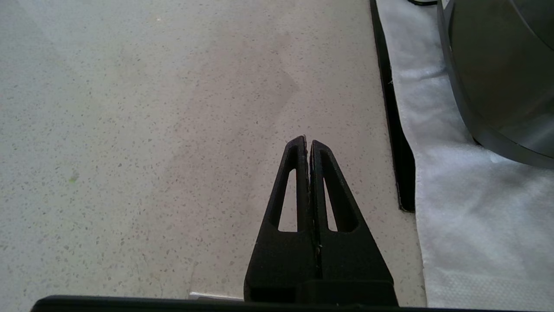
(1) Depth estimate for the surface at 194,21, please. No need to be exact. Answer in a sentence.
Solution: Along the camera's viewing axis, the surface at 194,21 is 500 mm out.
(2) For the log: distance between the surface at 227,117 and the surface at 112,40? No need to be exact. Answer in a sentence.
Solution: A straight line from the surface at 227,117 to the surface at 112,40 would be 268 mm long.
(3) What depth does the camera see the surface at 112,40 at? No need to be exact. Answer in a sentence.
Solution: The distance between the camera and the surface at 112,40 comes out to 469 mm.
